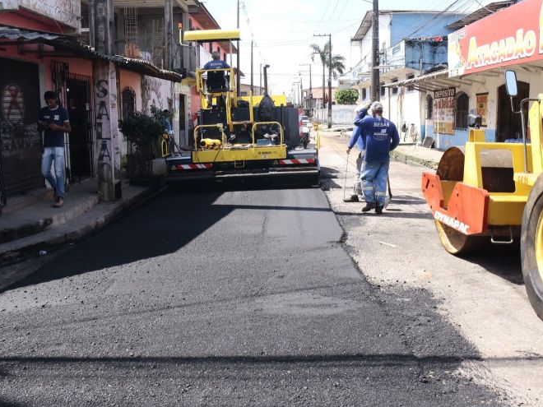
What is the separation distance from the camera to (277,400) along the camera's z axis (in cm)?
335

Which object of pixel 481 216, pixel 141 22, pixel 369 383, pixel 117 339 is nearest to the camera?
pixel 369 383

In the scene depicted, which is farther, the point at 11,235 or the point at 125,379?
the point at 11,235

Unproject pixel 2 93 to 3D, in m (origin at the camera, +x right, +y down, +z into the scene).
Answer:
(-4.20, -1.73, 9.52)

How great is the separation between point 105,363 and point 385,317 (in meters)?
2.07

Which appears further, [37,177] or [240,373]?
[37,177]

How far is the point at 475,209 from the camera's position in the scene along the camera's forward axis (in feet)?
18.2

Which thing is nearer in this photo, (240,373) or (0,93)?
(240,373)

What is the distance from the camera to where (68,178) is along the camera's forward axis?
38.0ft

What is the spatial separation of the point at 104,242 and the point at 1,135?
295cm

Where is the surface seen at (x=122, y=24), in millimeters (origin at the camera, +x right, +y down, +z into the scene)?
(-6512, -7873, 26537)

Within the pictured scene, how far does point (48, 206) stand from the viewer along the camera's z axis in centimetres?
913

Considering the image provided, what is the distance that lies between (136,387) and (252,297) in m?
1.78

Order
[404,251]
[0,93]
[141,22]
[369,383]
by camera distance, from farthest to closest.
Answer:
[141,22] → [0,93] → [404,251] → [369,383]

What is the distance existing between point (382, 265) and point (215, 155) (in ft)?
22.2

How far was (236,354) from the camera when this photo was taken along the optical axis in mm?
3965

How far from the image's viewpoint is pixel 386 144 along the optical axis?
925cm

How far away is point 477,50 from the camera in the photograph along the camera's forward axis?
18096 mm

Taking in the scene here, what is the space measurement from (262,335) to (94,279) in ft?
7.53

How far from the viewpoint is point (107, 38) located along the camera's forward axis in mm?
10309

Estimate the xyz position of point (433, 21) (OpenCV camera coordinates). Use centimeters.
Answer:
(1096, -1226, 4022)

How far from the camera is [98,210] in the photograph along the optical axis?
9.54m

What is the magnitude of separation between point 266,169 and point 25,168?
4.64 meters
